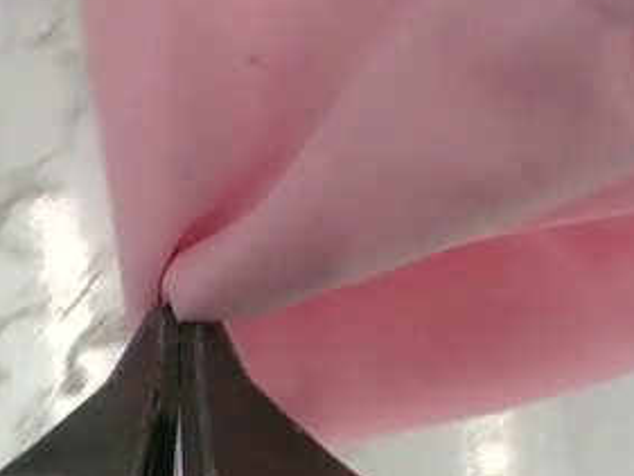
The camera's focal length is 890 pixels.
Q1. Please tell me the depth of the spot at x=323, y=364 as seen from the camera. Roughly is fine.
A1. approx. 216 mm

Q2. Has the spot at x=574, y=321 got more than 520 mm of space between it and the camera?
A2. no

Q3. Where along the depth axis is the spot at x=71, y=398, counting from the camera? Roughly is fine.
A3. approx. 230 mm

Q4. How much is the distance from the spot at x=323, y=364 to the spot at x=538, y=303? Roughly is fine.
A4. approx. 53 mm

Q5. From the spot at x=531, y=389, how far is the spot at x=37, y=91? Roughly is fine.
A5. approx. 144 mm

